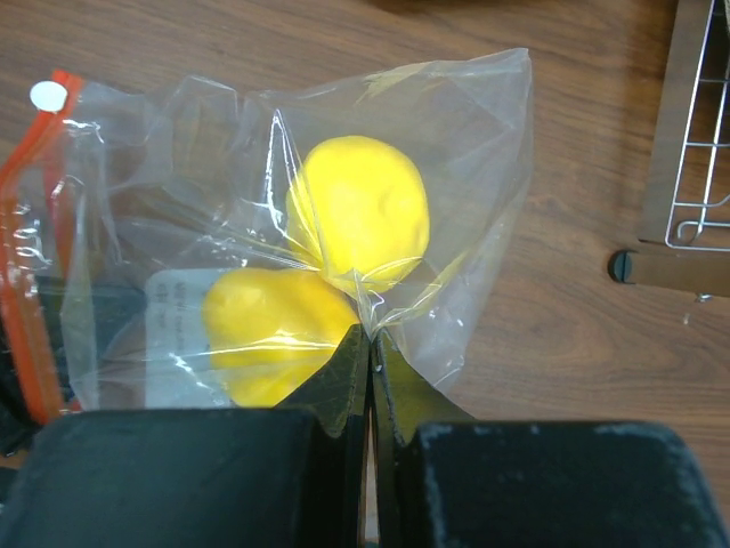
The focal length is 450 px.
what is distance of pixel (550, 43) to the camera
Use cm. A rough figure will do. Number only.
29
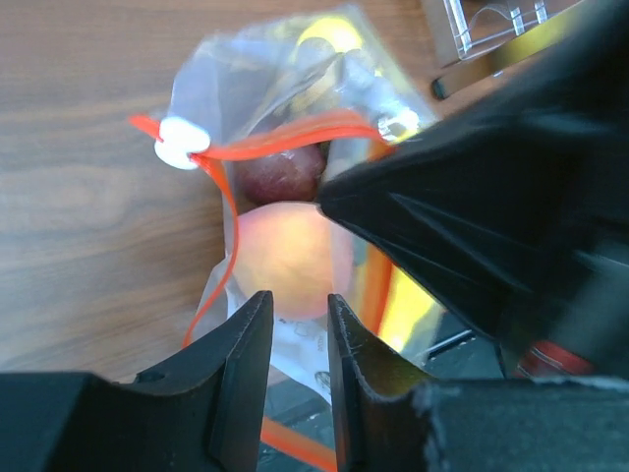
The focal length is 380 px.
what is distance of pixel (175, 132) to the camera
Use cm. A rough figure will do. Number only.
12
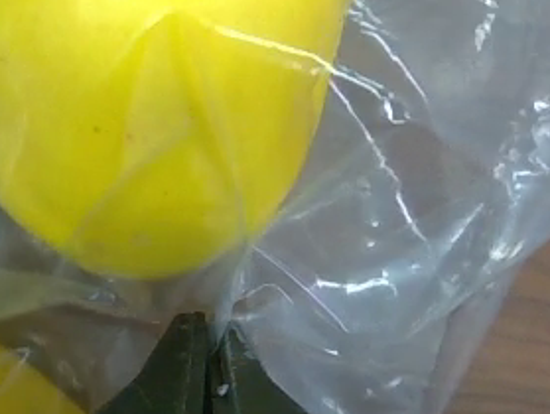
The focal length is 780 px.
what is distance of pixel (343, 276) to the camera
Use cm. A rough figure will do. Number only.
18
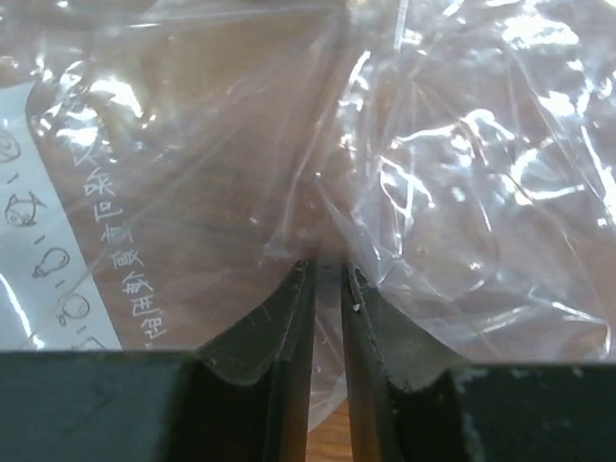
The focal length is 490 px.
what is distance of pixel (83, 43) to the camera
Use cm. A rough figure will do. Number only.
13
